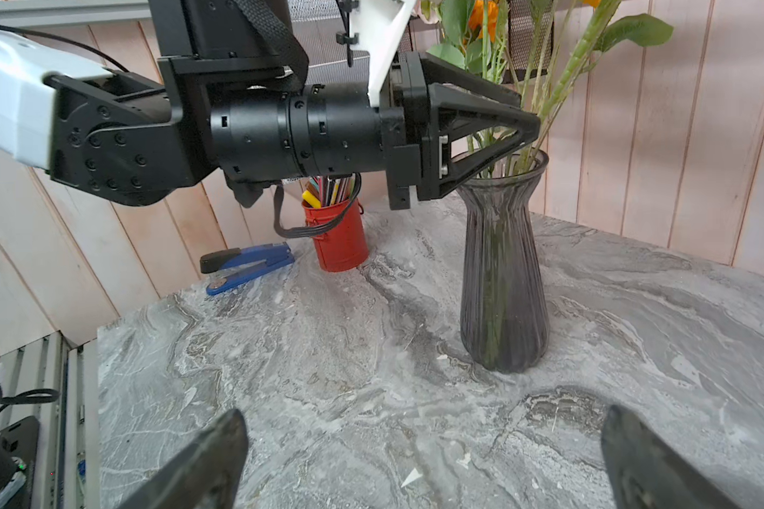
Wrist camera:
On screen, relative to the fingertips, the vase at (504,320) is higher.
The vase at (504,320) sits 30.1 cm from the gripper's fingertips.
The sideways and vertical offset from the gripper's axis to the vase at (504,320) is 7.8 cm right and 16.9 cm down.
